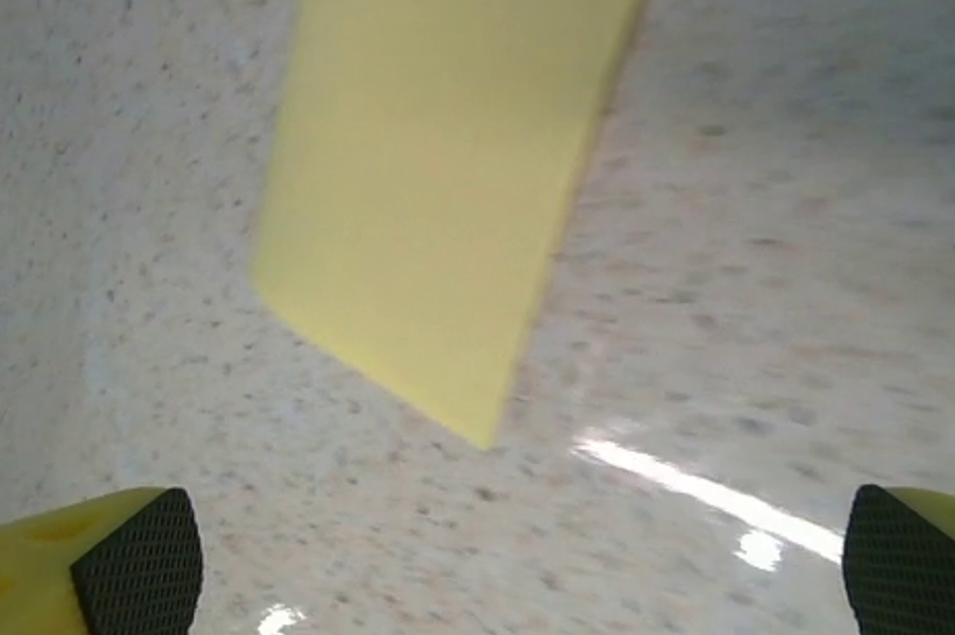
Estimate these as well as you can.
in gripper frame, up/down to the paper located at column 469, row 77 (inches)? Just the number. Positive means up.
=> 1
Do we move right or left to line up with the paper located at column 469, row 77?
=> left
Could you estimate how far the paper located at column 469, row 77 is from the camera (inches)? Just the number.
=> 7
